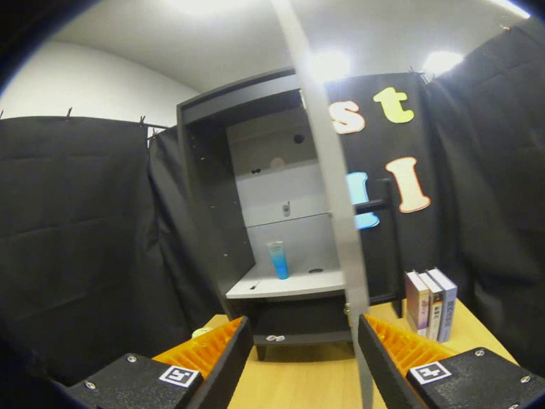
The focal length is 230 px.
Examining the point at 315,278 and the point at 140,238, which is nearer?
the point at 315,278

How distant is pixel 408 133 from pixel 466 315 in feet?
3.247

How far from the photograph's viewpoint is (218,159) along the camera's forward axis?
762mm

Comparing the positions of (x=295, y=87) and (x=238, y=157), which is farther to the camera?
(x=238, y=157)

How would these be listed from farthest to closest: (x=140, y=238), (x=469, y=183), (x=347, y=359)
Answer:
(x=140, y=238)
(x=469, y=183)
(x=347, y=359)

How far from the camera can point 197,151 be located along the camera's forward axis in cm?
65.4

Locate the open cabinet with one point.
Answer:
(267, 240)

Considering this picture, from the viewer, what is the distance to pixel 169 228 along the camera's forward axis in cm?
116.9

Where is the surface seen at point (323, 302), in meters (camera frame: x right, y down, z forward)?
(0.182, 0.425, 0.768)

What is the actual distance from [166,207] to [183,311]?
684mm

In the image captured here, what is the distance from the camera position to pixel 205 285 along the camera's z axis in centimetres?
110.3

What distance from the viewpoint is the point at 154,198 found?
3.921ft

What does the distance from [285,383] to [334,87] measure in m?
1.485

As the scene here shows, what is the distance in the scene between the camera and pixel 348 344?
24.34 inches

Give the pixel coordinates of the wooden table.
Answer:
[302, 395]

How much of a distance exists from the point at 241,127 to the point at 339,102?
1.856 feet

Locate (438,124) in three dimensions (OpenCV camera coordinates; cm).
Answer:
(83.8, -50.4, 88.4)

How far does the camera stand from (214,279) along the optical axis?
56.5 cm

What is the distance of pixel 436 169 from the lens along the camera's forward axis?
907 mm

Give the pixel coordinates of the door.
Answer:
[338, 191]
